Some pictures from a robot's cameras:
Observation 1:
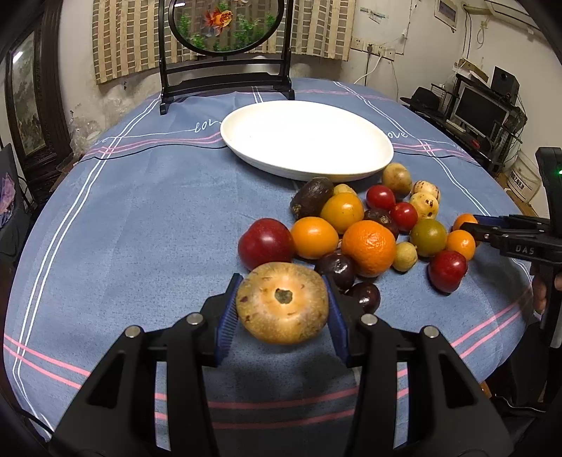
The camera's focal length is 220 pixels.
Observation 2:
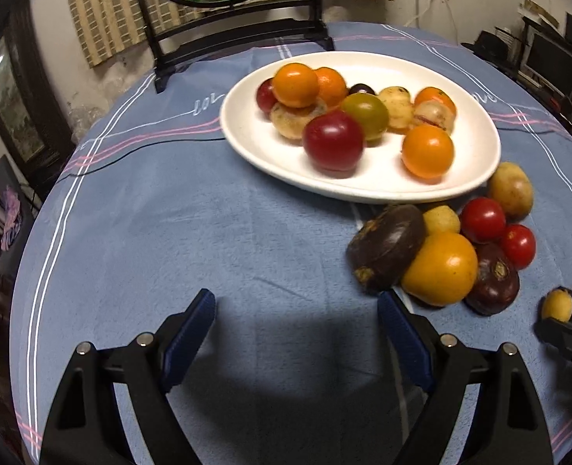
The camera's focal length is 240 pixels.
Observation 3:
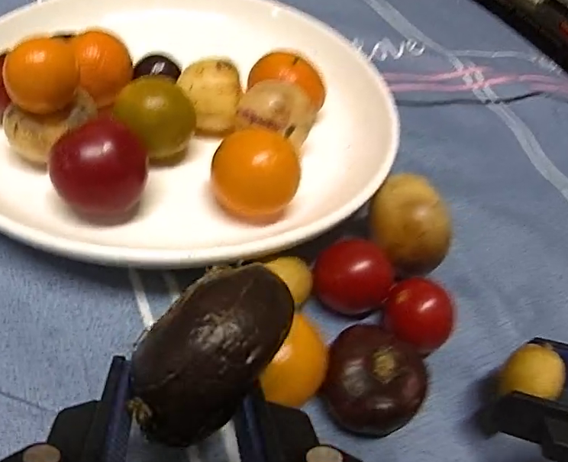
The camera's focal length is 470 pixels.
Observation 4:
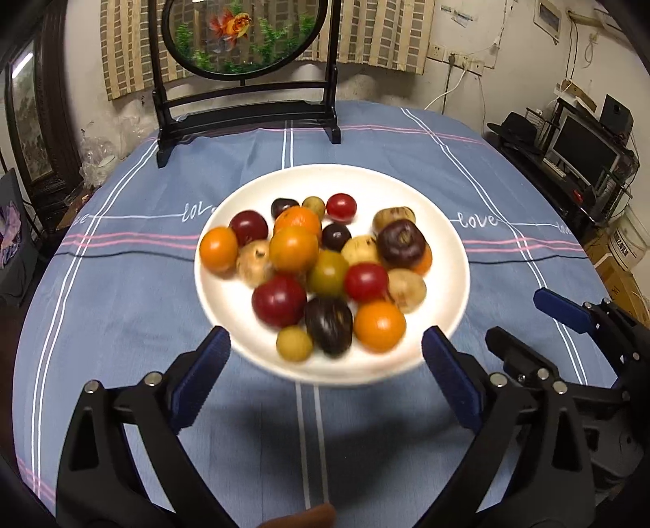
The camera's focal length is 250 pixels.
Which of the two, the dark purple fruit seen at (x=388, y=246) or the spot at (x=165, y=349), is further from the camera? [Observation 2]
The dark purple fruit seen at (x=388, y=246)
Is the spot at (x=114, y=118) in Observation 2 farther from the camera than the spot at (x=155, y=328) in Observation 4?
Yes
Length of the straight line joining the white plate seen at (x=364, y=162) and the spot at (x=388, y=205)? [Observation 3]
4.0 cm
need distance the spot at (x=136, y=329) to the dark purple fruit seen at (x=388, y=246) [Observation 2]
15.2 cm
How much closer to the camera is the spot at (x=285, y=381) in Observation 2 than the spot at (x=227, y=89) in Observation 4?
26.4 cm
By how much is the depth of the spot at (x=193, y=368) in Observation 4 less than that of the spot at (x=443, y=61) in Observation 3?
30.1 cm
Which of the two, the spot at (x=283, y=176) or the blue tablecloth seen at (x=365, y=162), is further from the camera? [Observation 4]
The blue tablecloth seen at (x=365, y=162)
